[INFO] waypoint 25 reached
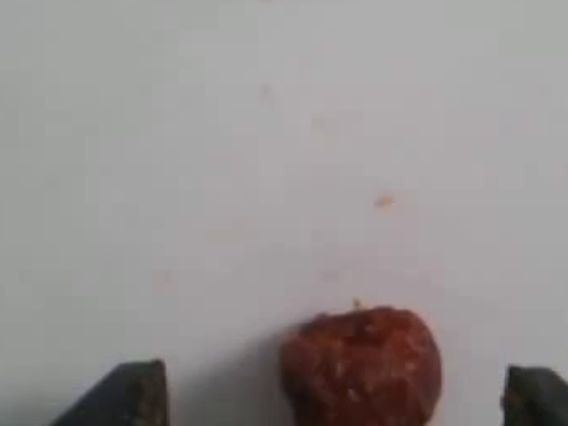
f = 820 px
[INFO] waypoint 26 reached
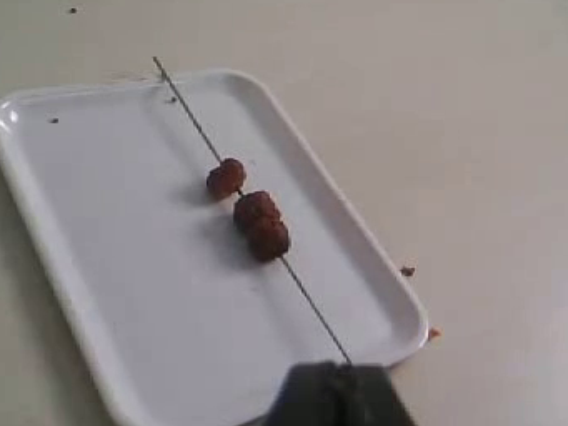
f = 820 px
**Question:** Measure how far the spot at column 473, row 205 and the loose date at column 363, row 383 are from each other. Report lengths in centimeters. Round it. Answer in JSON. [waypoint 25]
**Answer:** {"estimate_cm": 4}

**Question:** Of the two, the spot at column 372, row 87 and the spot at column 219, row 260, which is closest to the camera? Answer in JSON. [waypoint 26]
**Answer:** {"estimate": "spot at column 219, row 260"}

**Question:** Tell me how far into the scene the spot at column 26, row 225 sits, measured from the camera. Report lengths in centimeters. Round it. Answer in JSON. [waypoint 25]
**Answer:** {"estimate_cm": 13}

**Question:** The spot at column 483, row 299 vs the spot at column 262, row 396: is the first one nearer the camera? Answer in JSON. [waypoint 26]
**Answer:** {"estimate": false}

